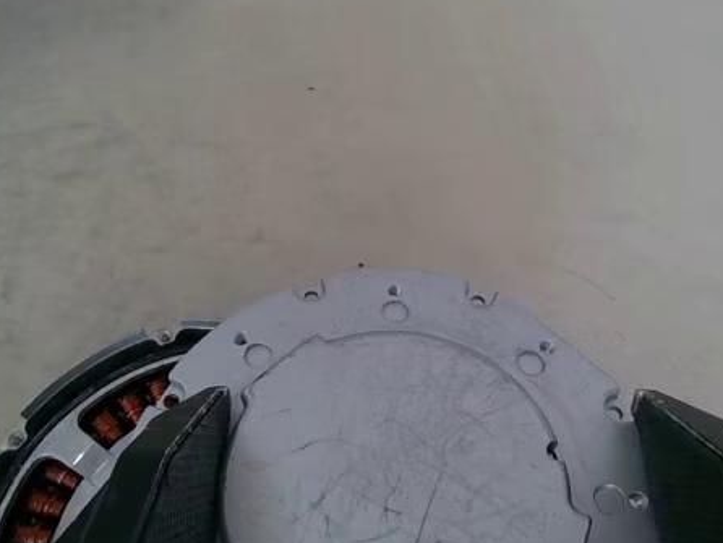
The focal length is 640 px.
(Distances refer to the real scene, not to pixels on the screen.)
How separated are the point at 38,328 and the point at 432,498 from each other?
11.7 centimetres

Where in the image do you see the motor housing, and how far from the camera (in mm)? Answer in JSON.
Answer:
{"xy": [47, 482], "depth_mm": 118}

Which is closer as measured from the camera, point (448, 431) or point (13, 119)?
point (448, 431)

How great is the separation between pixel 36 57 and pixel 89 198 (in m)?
0.07

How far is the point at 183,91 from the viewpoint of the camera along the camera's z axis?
0.21 meters

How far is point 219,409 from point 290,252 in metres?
0.08

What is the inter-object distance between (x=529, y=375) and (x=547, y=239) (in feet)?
0.28

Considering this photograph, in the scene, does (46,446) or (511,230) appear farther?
(511,230)

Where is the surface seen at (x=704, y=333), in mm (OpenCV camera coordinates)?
(87, 16, 161)

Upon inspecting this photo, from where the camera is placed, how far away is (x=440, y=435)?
94 mm

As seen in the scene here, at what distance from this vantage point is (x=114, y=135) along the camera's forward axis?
0.663 ft

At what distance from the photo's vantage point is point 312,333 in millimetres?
108

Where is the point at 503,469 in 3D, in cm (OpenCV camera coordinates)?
(2.1, 2.9, 9.1)

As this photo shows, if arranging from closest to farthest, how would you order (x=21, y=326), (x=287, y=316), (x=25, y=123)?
(x=287, y=316) < (x=21, y=326) < (x=25, y=123)

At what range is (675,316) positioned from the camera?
0.16m

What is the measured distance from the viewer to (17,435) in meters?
0.12

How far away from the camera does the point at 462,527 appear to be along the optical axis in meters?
0.09

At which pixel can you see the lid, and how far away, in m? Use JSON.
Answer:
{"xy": [410, 496], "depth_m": 0.089}

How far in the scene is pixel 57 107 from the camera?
0.21 meters
